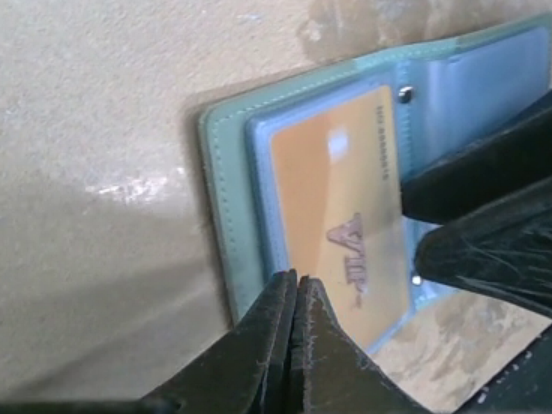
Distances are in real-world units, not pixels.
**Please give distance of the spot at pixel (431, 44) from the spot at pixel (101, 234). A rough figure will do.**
5 in.

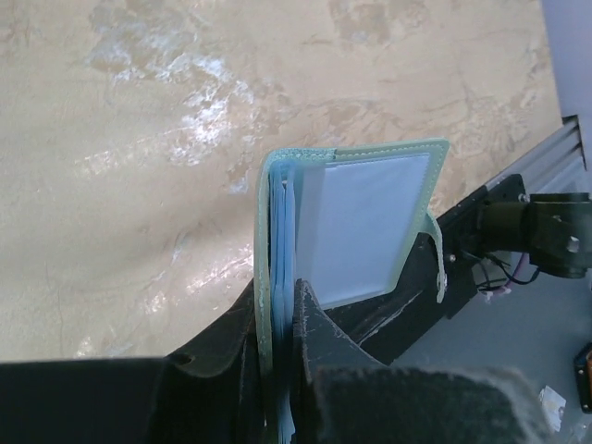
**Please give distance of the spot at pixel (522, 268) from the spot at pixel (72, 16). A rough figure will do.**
24 in.

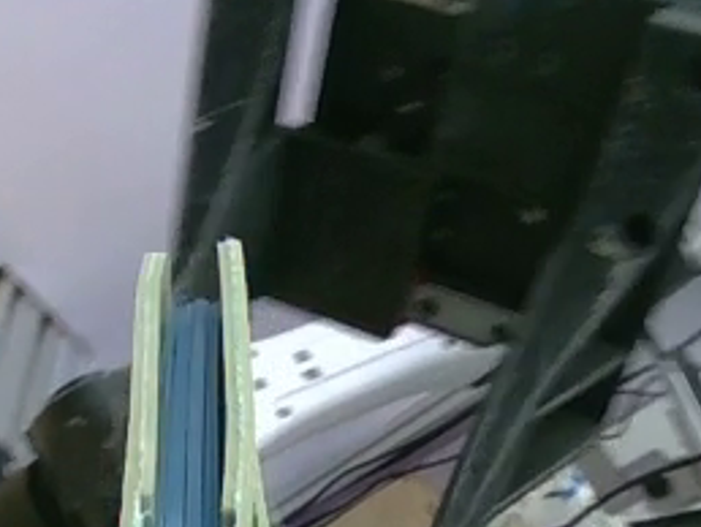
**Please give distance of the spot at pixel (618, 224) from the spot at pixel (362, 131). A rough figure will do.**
3 in.

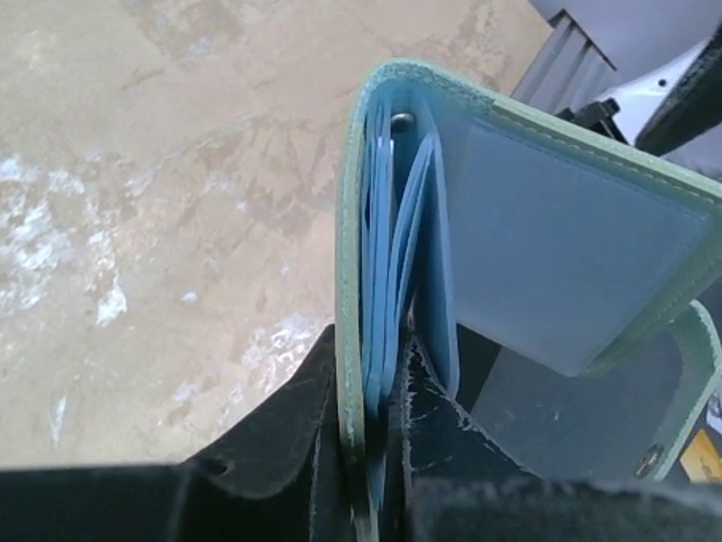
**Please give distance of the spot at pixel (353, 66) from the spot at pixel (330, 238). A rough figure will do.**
6 in.

